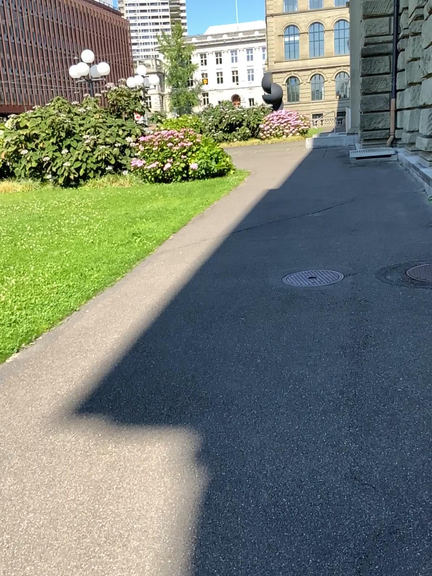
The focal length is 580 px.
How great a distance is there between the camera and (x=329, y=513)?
7.31 ft

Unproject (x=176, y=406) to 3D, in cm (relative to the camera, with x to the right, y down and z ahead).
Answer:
(-21, 64, 316)

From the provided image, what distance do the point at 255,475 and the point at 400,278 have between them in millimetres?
2914

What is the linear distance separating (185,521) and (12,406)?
57.6 inches

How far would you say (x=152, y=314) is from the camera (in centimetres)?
463

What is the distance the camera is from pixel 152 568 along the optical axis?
206 centimetres

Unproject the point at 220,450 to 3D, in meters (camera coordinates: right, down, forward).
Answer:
(0.02, 0.75, 2.71)

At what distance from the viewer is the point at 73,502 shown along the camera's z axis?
243 centimetres

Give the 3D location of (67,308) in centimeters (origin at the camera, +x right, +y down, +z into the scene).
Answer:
(-124, 17, 486)

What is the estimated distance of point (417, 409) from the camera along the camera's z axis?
288cm

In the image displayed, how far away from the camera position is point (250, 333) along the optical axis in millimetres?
4078

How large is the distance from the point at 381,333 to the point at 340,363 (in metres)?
0.53

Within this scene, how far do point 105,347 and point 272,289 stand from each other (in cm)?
159

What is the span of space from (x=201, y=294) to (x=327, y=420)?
7.48 feet

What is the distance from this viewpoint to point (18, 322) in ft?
14.8

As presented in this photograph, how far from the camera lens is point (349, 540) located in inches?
82.0

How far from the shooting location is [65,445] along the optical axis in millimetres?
2869

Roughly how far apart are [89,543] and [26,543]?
9.5 inches
